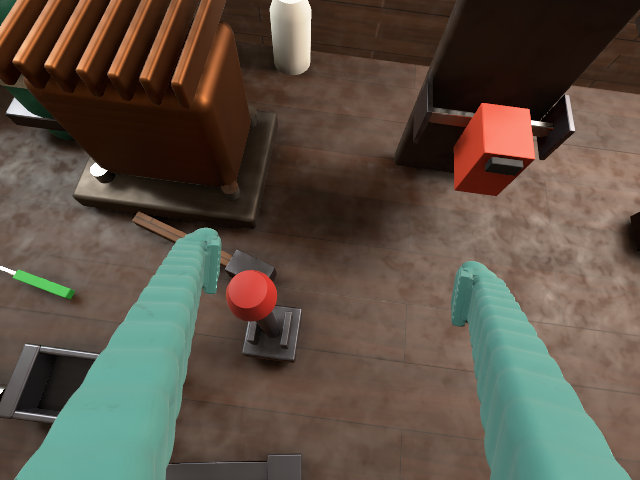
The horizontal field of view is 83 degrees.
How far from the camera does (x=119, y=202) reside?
2.538 feet

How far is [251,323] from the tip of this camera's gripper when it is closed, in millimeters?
365

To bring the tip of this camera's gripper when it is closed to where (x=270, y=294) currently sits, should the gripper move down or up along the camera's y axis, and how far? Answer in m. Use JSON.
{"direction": "down", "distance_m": 0.031}

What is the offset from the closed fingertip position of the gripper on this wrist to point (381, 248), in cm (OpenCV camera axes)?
(12.6, -0.7, 51.1)

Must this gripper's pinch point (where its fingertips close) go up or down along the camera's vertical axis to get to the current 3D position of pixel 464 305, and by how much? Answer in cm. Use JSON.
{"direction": "down", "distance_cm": 2.0}

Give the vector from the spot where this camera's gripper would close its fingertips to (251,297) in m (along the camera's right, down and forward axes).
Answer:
(-0.084, 0.032, 0.068)

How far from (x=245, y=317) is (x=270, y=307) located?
0.093ft

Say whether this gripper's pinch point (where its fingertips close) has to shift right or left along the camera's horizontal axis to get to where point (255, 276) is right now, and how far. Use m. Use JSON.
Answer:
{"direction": "left", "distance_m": 0.081}

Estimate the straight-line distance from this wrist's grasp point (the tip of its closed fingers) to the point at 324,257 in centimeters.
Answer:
49.7

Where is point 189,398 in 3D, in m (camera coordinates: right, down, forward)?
(-0.248, 0.301, 0.682)

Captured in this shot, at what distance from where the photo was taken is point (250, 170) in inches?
32.04

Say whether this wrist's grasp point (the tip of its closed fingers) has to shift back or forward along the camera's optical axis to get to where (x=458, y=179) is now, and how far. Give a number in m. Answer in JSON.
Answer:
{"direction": "forward", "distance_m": 0.350}

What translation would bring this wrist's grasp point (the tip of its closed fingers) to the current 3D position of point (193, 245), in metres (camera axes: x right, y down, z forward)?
(-0.105, -0.023, -0.040)

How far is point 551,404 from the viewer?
10.4 centimetres

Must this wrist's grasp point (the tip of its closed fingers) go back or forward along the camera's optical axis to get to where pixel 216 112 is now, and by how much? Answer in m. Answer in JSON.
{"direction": "forward", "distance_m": 0.288}

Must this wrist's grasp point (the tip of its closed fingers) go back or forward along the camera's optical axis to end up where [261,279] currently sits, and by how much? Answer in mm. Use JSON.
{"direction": "forward", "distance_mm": 77}

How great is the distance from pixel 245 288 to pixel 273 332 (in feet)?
0.876

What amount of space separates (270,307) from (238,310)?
35 millimetres

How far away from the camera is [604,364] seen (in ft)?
2.427

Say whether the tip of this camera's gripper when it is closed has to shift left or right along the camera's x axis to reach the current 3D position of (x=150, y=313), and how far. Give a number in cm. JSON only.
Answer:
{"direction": "left", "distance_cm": 7.6}
